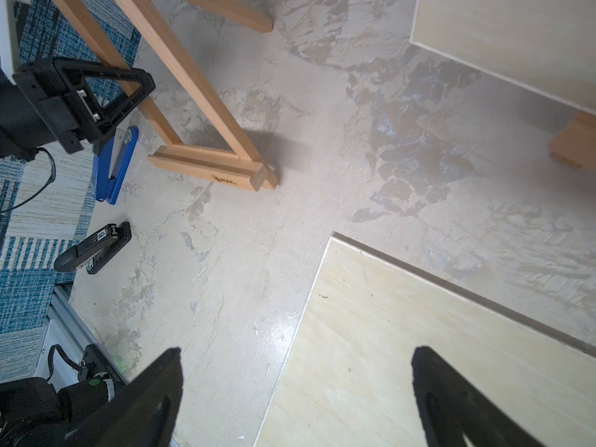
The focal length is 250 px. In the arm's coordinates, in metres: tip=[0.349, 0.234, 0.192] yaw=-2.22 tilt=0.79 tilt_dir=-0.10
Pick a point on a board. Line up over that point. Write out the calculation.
Board: pixel (377, 311)
Where the gripper would land: (381, 308)
Gap right in the image ~ -0.004 m
Gap up in the image ~ -0.003 m
Image right, in the arm's axes = (cos(yaw), sin(yaw)) = (cos(-2.22), sin(-2.22)) = (-0.605, -0.797)
Image up, in the arm's axes = (-sin(yaw), cos(yaw)) = (0.797, -0.605)
Move = gap right * image right + gap up * image up = -0.004 * (-0.605, -0.797) + (-0.003) * (0.797, -0.605) = (0.000, 0.005) m
New position = tip + move = (0.349, 0.234) + (0.000, 0.005) = (0.349, 0.239) m
Length of the move = sqrt(0.000**2 + 0.005**2) = 0.005 m
Already lined up (within 0.02 m)? 0.005 < 0.02, so yes
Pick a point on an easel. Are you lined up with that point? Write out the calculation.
Easel: pixel (238, 168)
Where the gripper would land: (381, 308)
Gap right in the image ~ -0.134 m
Gap up in the image ~ 0.137 m
Image right, in the arm's axes = (cos(yaw), sin(yaw)) = (cos(-2.22), sin(-2.22)) = (-0.605, -0.797)
Image up, in the arm's axes = (-sin(yaw), cos(yaw)) = (0.797, -0.605)
Move = gap right * image right + gap up * image up = -0.134 * (-0.605, -0.797) + 0.137 * (0.797, -0.605) = (0.190, 0.024) m
New position = tip + move = (0.349, 0.234) + (0.190, 0.024) = (0.539, 0.258) m
Length of the move = sqrt(0.190**2 + 0.024**2) = 0.192 m
Lined up (within 0.02 m)? 0.192 >= 0.02, so no
